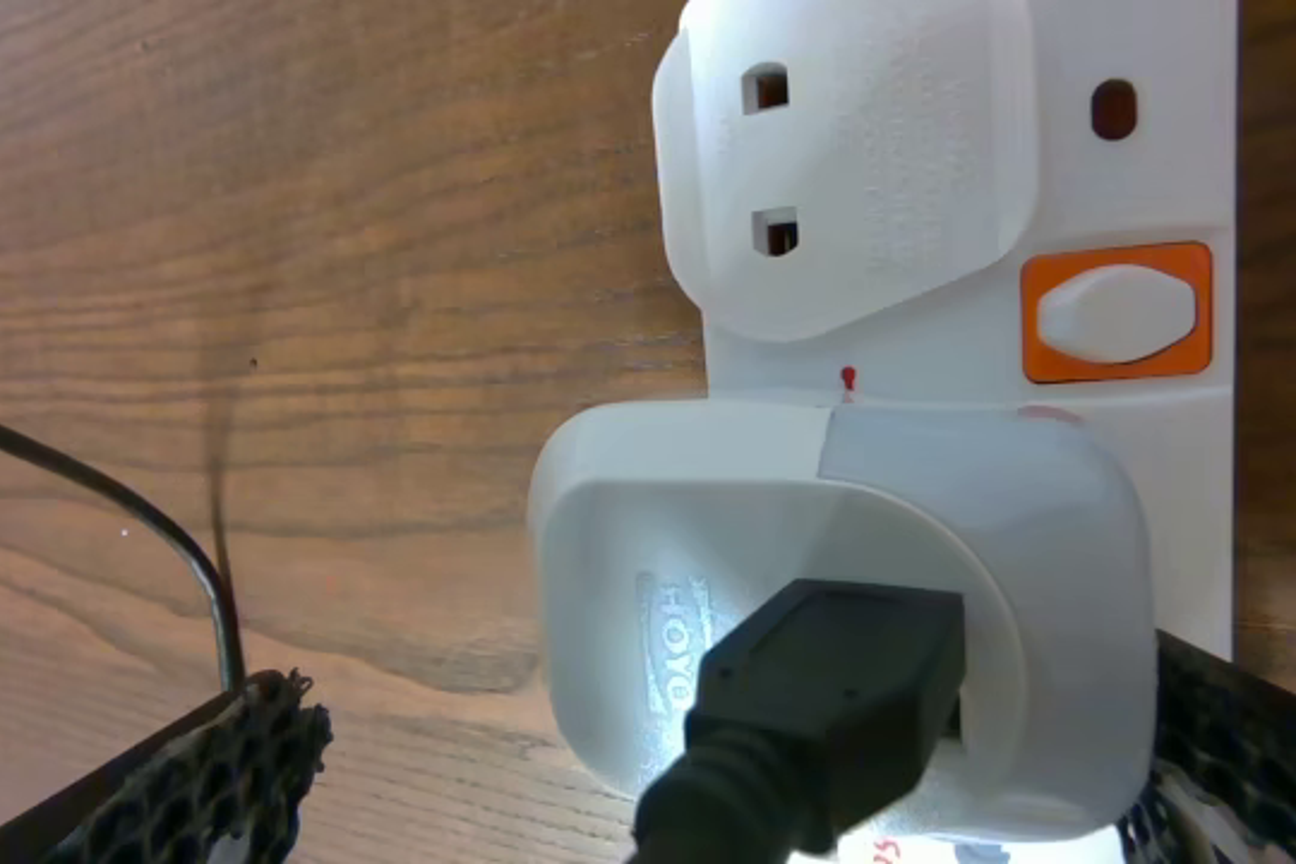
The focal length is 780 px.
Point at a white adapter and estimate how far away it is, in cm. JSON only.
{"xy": [946, 159], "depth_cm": 9.2}
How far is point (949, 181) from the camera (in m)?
0.09
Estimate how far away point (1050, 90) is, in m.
0.09
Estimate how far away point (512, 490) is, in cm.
16.2
